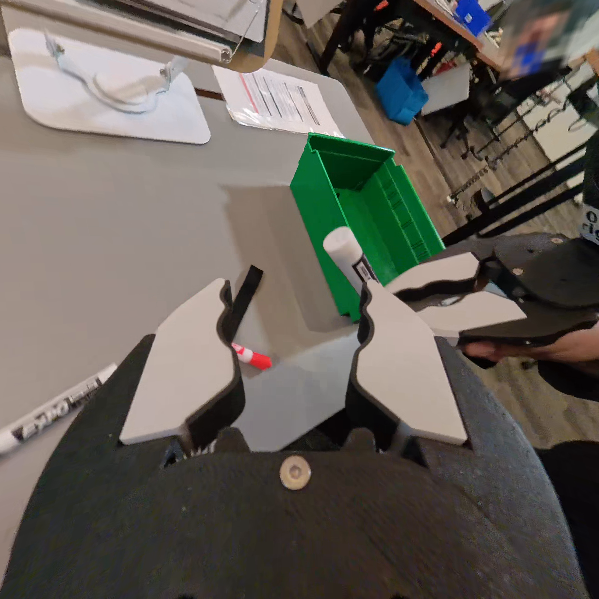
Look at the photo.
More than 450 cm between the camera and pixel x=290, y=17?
no

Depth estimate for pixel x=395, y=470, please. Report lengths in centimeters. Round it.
roughly 5 cm

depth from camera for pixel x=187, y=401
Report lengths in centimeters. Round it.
roughly 7 cm

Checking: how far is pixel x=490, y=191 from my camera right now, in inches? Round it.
roughly 110 in

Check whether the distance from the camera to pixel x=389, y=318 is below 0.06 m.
no

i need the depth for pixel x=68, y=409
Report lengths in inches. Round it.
roughly 9 in

